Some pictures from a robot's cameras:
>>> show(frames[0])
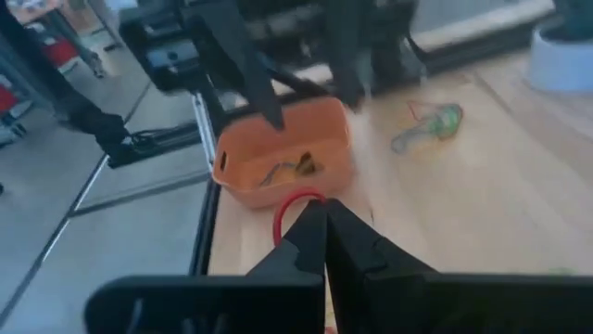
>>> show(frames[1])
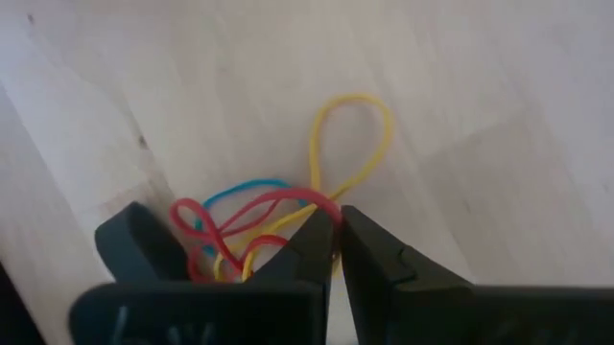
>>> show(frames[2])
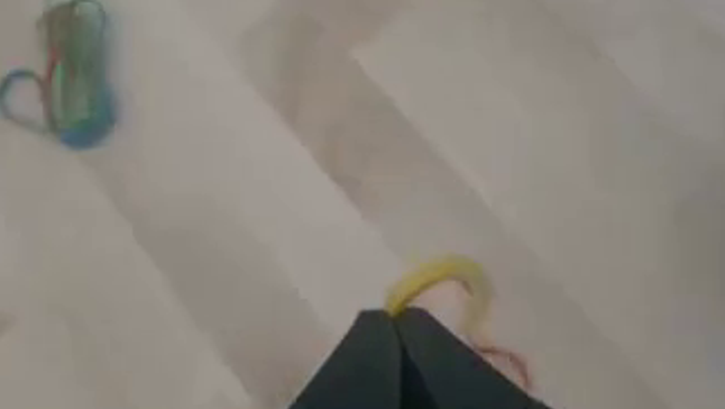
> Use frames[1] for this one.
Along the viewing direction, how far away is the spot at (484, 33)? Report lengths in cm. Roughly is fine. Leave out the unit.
11
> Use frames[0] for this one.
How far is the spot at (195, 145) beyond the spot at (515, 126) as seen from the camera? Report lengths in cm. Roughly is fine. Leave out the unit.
22
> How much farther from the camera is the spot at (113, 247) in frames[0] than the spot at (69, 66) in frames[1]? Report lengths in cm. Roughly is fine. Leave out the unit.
167
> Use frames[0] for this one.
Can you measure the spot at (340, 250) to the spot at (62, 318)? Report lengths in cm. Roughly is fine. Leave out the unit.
201
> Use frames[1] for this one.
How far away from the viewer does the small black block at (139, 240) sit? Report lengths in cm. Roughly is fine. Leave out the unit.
12
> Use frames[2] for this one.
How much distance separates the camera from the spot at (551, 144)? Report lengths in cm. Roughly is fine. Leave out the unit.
36
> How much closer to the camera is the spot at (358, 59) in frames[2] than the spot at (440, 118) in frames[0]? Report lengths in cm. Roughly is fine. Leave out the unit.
11
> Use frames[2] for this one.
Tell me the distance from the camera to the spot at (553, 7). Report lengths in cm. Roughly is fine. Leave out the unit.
38
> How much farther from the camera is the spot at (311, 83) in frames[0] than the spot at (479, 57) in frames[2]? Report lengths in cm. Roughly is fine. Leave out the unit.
22
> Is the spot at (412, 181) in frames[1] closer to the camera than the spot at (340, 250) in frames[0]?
nope
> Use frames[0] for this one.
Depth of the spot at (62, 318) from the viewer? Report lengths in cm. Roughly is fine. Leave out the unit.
152
